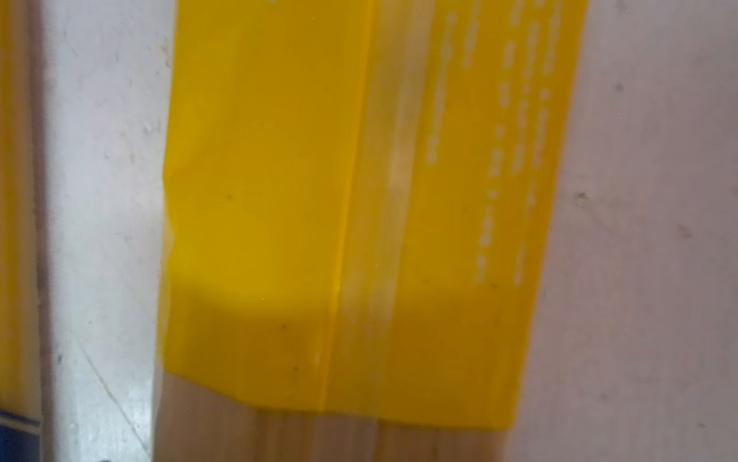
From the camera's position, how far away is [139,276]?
9.1cm

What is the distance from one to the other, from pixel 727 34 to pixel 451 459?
0.103m

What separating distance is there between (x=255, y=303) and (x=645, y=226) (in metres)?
0.090

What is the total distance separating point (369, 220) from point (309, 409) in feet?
0.112

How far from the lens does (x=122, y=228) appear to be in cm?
9.1

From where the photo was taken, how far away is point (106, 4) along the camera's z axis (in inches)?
3.60

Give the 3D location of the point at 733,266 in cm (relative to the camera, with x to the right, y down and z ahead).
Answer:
(7.9, 0.8, 10.4)

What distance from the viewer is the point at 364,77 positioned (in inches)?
2.75

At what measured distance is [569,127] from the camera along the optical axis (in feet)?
0.333

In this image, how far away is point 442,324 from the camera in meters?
0.075

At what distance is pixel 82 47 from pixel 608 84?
127 millimetres

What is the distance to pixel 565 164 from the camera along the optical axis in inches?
4.00

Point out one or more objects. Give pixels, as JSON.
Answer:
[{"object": "yellow-and-clear bag", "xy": [360, 159]}]

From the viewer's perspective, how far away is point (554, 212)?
0.101m

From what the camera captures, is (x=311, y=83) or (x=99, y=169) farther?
(x=99, y=169)

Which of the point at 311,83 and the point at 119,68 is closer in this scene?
the point at 311,83

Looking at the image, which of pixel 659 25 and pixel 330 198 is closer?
pixel 330 198

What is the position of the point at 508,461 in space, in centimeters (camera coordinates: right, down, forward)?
(3.2, 5.2, 9.6)
